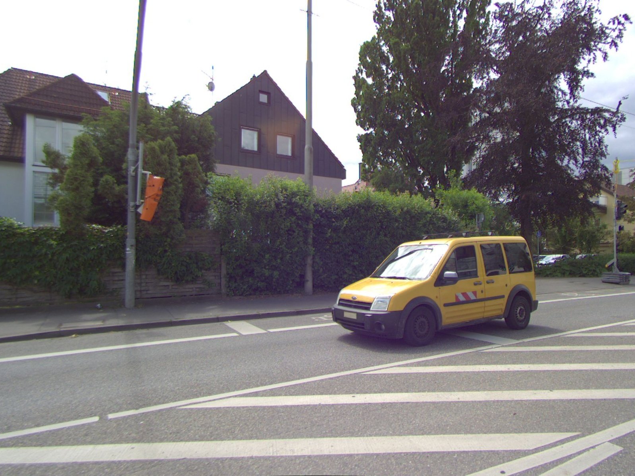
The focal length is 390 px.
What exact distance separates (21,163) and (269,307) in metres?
15.9

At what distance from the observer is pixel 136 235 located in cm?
1035

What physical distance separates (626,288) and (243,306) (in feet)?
48.9

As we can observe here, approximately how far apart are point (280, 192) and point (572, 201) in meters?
22.2

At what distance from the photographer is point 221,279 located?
11459 mm

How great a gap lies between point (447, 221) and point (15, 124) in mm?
20251

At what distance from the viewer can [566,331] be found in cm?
689

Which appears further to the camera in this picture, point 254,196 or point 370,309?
point 254,196

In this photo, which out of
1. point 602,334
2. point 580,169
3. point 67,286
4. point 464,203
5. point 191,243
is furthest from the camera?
point 580,169

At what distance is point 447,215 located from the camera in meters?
15.6

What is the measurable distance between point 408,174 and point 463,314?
2741 centimetres

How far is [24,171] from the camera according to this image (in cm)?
1708

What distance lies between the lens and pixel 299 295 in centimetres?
1170

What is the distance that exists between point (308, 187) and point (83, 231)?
636cm

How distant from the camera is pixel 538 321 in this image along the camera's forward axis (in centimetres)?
791

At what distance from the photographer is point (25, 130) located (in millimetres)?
17134

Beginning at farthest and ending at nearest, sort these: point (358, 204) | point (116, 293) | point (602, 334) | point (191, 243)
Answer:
point (358, 204)
point (191, 243)
point (116, 293)
point (602, 334)

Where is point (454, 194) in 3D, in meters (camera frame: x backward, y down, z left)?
(-17.68, -1.88, -6.20)

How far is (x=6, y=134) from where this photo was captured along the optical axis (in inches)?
710

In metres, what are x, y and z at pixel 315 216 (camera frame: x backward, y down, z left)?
(-12.62, -0.67, 0.06)

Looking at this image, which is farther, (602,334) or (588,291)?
(588,291)

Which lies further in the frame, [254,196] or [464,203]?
[464,203]

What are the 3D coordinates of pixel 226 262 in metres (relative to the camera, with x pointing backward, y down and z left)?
(-11.42, 0.69, 2.65)
